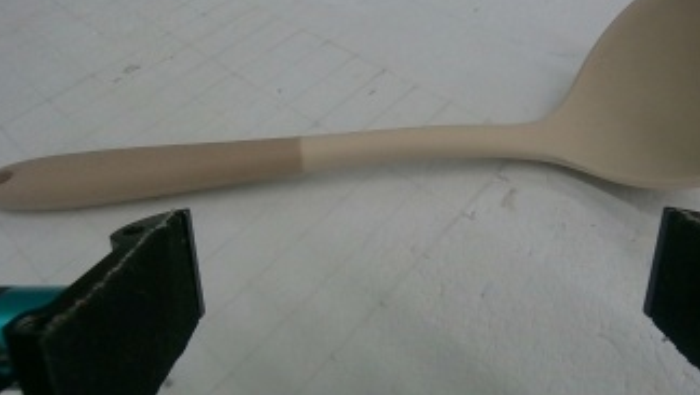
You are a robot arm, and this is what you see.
(1) Give the depth of the ladle at (346,152) relative to the camera. Give it in inches.
Solution: 7.3
(2) Tell me the distance between the ladle at (346,152) and the surface at (618,104). Give it in inches.
Solution: 4.3
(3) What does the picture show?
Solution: A beige ladle with a darker brownish handle lies on a white surface with faint lines, seen between the two dark jaws of a gripper.
(4) how far away is the surface at (264,65) from the camera in this shot
Give it in inches.
Solution: 9.5
(5) I'd like to know the distance between the surface at (100,83) and the surface at (68,273). Give it in inches.
Solution: 4.4
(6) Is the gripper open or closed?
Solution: Open
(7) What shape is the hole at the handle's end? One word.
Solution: Oval
